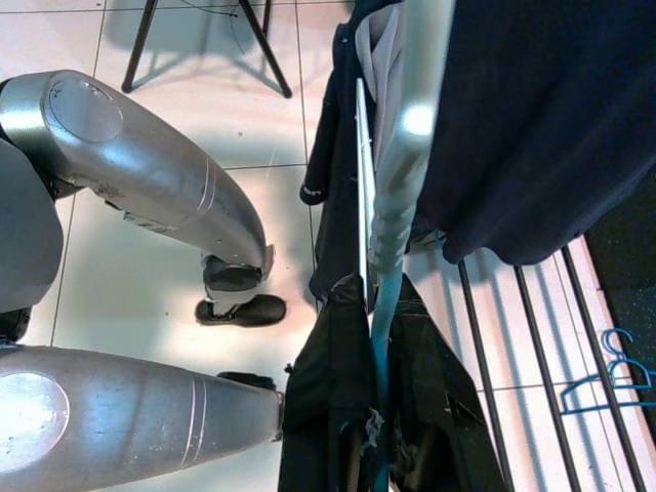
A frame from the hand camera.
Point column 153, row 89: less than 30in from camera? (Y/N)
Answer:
N.
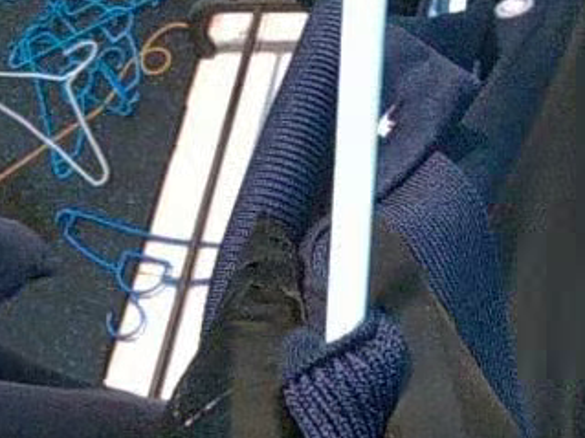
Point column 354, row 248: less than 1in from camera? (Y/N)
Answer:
N.
